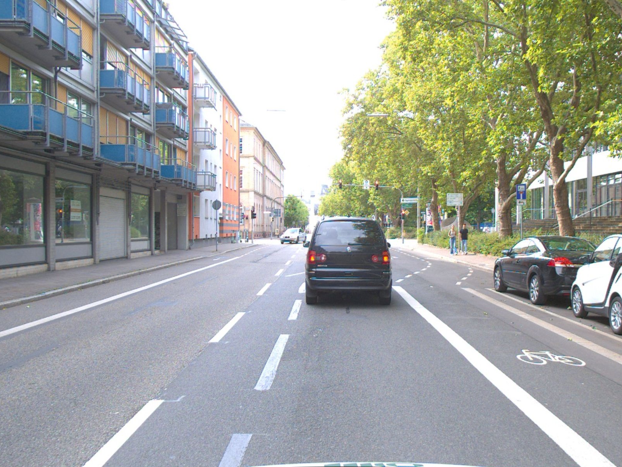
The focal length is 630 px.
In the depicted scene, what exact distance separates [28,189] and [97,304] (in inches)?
357

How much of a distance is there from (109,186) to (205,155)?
19.8m

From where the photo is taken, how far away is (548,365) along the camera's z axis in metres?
7.09

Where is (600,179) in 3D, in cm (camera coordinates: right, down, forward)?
(2286, -406, 4864)

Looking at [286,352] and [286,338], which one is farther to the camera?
[286,338]

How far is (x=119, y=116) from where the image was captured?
90.1ft

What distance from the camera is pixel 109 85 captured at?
25.0 meters

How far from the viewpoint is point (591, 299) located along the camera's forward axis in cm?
1094

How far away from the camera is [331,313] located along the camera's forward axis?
11.3m

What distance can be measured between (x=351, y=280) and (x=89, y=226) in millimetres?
15981

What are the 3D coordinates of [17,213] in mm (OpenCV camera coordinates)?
(-11458, -730, 25136)

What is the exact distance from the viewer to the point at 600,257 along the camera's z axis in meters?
10.9

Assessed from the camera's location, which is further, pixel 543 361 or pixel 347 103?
pixel 347 103

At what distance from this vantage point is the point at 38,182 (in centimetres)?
2073

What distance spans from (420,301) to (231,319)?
460 cm

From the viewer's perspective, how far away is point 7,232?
82.4 ft

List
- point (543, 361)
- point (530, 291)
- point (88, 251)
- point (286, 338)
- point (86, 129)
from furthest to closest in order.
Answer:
point (88, 251) → point (86, 129) → point (530, 291) → point (286, 338) → point (543, 361)

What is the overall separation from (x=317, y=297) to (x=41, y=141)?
31.0ft

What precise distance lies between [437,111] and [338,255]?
2710 cm

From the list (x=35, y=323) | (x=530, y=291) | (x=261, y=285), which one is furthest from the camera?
(x=261, y=285)

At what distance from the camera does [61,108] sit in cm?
2182

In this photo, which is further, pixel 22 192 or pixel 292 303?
pixel 22 192

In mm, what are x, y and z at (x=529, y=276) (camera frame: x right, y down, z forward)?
(4929, 917, 13966)
